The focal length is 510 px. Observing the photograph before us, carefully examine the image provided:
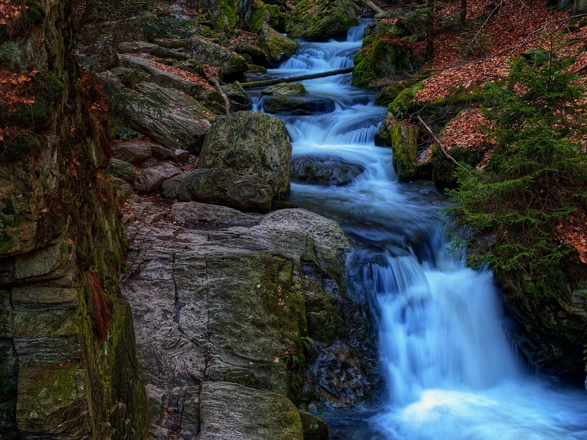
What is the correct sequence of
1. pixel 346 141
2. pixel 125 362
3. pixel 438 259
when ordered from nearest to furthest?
pixel 125 362 → pixel 438 259 → pixel 346 141

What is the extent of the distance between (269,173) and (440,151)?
391 centimetres

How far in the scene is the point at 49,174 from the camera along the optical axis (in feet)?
11.5

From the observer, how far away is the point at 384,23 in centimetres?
1854

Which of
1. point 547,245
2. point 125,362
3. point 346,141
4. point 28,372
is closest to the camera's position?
point 28,372

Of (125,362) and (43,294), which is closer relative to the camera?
(43,294)

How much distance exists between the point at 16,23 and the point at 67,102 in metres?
0.89

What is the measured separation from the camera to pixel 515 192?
7.23m

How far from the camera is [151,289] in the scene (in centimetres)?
620

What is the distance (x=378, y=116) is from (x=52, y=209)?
12.1 m

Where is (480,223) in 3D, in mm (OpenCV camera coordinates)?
(2700, 52, 7191)

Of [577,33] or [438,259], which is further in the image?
[577,33]

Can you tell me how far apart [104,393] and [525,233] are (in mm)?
5847

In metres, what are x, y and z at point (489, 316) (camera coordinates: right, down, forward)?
(3.07, 1.51, 7.79)

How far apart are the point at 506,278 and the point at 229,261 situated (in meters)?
4.08

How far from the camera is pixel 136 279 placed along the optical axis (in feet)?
20.6

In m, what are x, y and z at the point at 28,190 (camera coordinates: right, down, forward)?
(-1.68, -0.19, 3.29)

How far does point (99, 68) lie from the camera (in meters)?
8.84

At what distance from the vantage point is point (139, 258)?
6.59 metres

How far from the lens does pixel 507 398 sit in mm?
7154

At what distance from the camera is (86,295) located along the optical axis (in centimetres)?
383

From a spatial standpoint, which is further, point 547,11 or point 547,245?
point 547,11

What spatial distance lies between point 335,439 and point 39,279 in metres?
4.02
